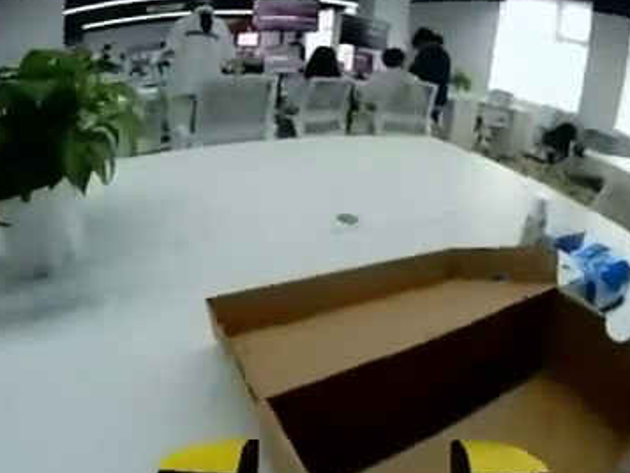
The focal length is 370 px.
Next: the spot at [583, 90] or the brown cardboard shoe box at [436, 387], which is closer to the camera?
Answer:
brown cardboard shoe box at [436, 387]
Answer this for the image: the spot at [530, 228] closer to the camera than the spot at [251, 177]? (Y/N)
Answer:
Y
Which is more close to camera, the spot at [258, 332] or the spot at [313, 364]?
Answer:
spot at [313, 364]
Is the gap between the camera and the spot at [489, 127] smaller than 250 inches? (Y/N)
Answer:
Y
